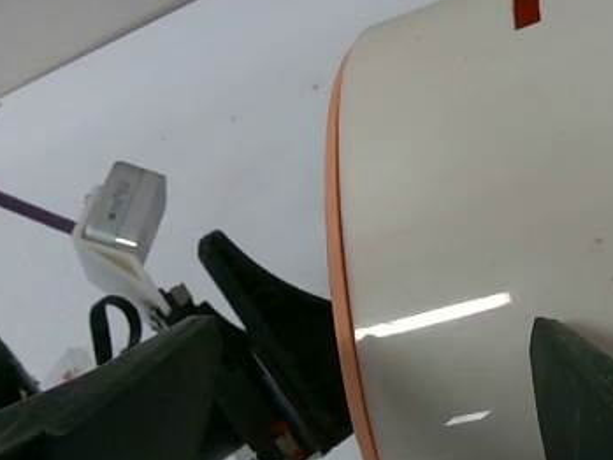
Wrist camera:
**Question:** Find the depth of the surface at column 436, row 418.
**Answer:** The depth is 15.4 cm.

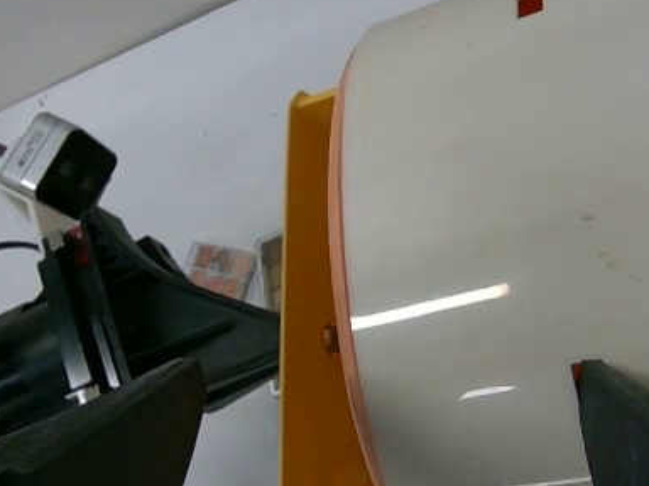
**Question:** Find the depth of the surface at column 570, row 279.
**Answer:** The depth is 13.7 cm.

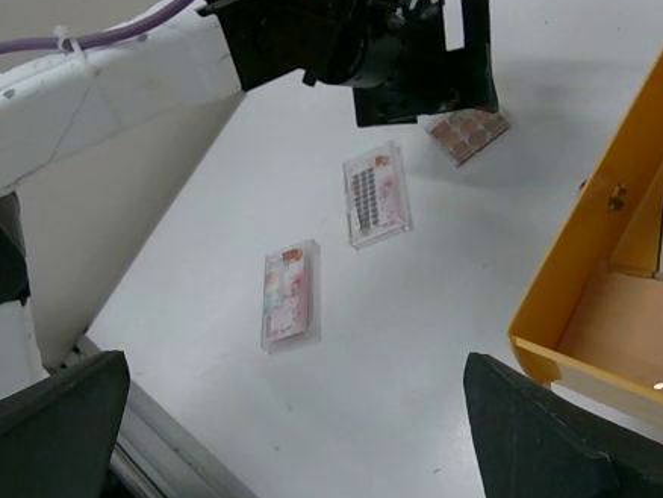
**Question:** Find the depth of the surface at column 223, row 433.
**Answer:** The depth is 58.5 cm.

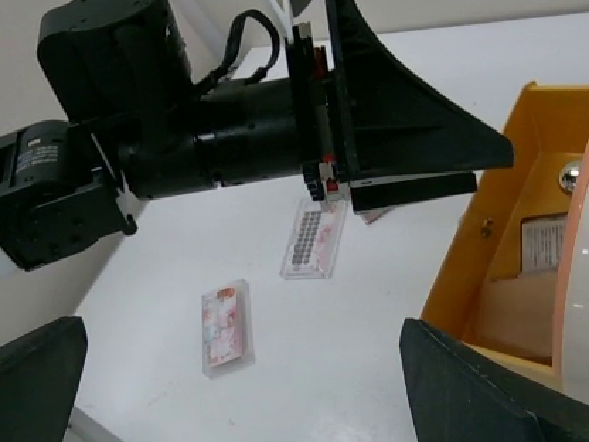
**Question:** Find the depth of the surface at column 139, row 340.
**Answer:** The depth is 74.6 cm.

